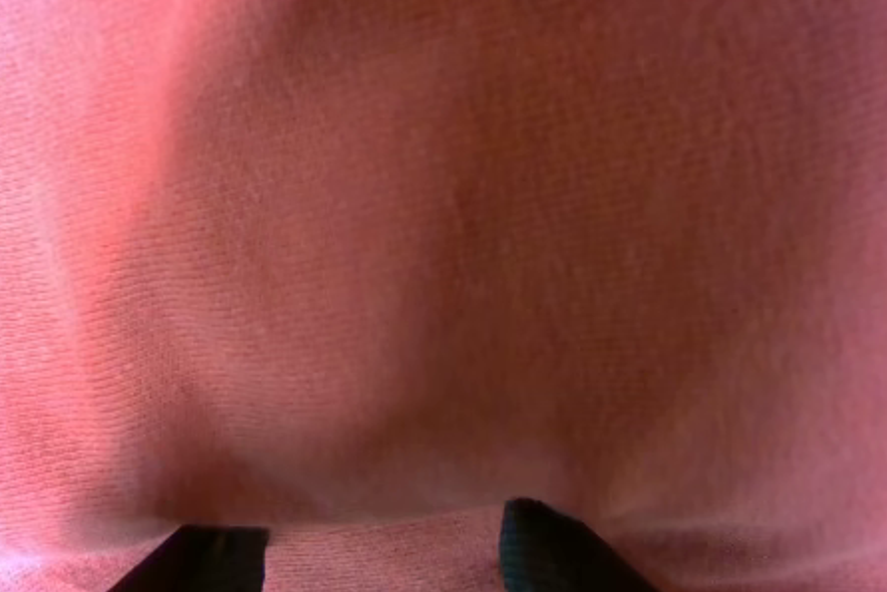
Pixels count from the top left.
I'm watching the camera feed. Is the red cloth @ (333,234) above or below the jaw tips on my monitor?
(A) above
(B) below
A
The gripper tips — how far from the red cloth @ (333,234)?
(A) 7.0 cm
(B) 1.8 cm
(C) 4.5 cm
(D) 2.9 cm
C
